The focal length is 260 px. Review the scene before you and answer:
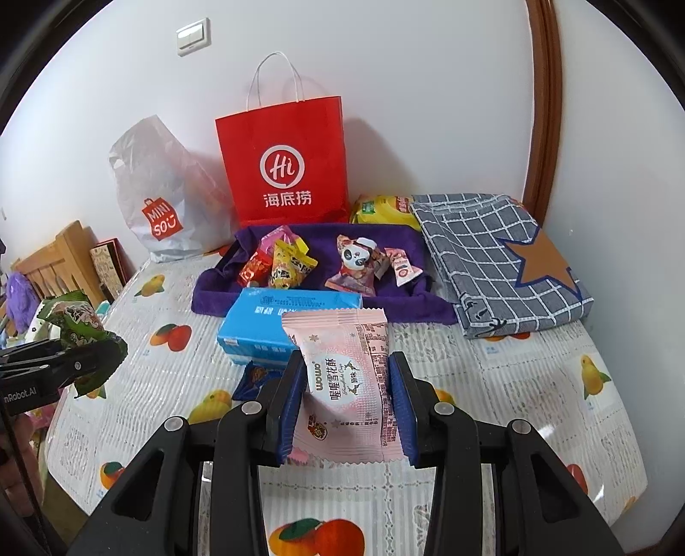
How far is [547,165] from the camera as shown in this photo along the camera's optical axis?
0.444 metres

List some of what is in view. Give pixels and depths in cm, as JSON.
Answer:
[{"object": "blue snack packet", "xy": [252, 378], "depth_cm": 27.0}, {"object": "folded grey checked cloth", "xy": [501, 265], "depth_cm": 38.8}, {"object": "pink snack packet", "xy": [344, 376], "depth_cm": 10.3}, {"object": "yellow packet", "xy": [385, 209], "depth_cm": 50.8}]

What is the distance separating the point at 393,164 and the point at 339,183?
17.2cm

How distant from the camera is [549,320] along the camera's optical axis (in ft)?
0.967

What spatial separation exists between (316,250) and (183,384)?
32.0 centimetres

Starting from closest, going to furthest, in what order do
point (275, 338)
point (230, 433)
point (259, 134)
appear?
point (230, 433), point (275, 338), point (259, 134)

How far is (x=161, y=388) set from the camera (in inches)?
10.46

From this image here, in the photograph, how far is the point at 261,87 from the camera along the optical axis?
41.3 centimetres

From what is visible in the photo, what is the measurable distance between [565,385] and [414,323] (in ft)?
0.753

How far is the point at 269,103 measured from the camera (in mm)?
440

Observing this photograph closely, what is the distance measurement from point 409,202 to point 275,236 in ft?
0.972

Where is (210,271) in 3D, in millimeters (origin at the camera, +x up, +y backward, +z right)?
(31, -387, -222)

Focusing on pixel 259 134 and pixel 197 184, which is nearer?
pixel 259 134

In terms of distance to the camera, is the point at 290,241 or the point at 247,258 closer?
the point at 290,241

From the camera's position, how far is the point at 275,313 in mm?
282

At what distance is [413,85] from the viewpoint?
1.356 feet

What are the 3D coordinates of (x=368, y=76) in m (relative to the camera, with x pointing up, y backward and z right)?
(0.439, -0.406, 0.042)

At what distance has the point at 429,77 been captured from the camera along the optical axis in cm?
39.7
